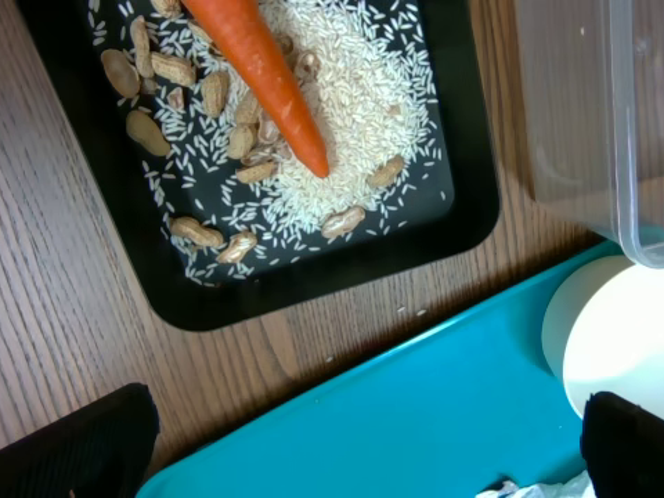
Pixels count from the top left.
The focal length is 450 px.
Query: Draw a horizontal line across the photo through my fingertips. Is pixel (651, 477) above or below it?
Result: Below.
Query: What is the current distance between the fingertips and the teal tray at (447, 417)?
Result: 241 millimeters.
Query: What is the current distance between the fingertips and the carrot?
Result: 175 millimeters.
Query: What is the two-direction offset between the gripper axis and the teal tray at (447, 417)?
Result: Right: 54 millimeters, then down: 172 millimeters.
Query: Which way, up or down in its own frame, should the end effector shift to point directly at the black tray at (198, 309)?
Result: Down.
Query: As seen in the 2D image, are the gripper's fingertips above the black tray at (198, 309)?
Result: No.
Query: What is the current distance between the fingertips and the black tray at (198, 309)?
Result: 174 millimeters.
